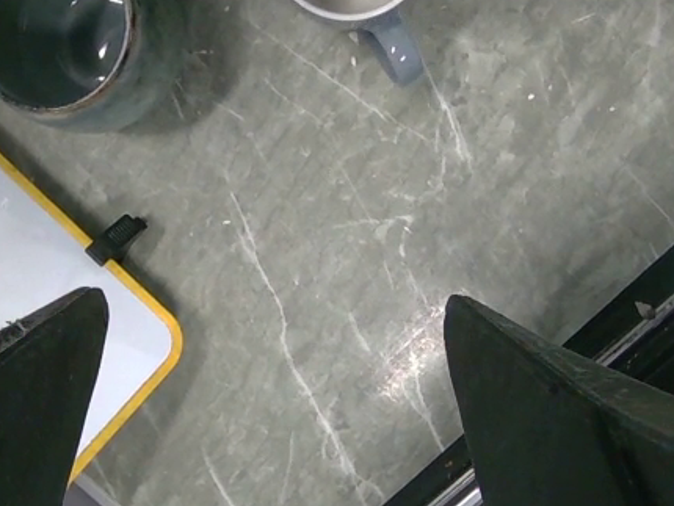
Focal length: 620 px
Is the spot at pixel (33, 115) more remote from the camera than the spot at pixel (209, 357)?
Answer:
no
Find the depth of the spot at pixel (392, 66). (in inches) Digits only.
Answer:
11.3
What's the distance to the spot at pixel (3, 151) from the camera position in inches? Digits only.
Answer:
13.5
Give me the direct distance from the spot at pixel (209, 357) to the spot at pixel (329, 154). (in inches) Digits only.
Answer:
5.6
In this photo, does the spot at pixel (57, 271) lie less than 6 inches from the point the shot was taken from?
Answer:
no
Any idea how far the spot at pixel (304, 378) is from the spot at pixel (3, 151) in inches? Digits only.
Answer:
8.8
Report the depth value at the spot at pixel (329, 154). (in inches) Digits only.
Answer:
13.7
